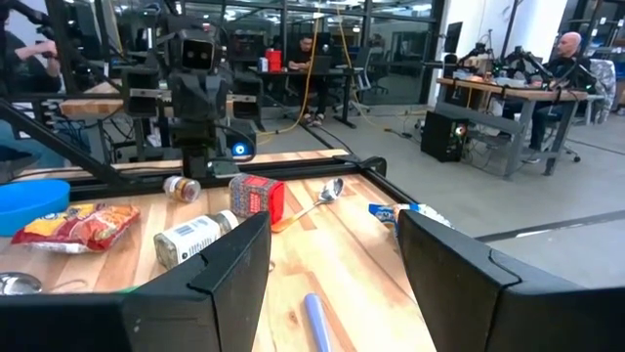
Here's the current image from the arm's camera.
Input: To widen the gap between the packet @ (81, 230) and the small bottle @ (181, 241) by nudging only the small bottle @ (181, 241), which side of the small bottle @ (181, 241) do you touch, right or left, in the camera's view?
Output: left
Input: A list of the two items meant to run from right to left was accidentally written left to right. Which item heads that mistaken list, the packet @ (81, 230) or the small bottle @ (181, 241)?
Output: the packet
